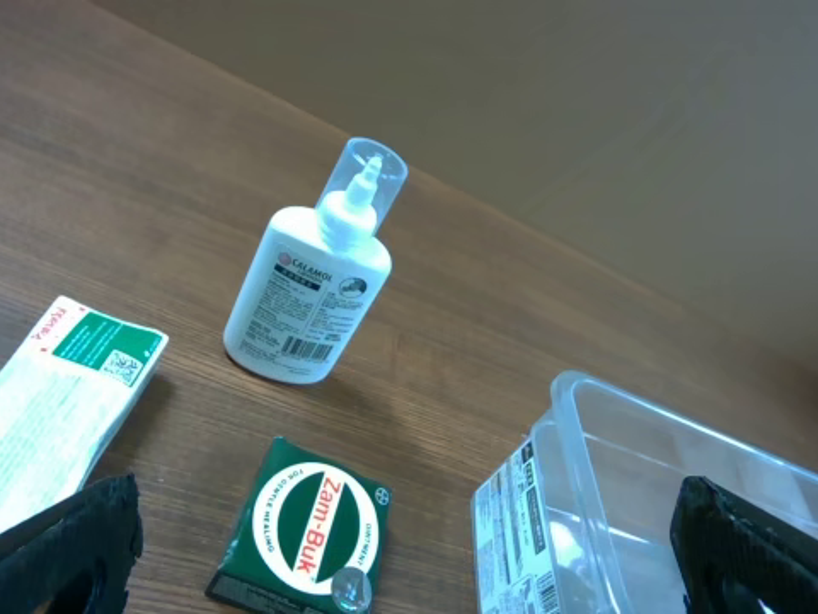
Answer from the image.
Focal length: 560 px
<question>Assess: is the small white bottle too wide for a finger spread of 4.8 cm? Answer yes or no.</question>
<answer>Yes</answer>
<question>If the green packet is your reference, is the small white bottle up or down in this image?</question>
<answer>up</answer>
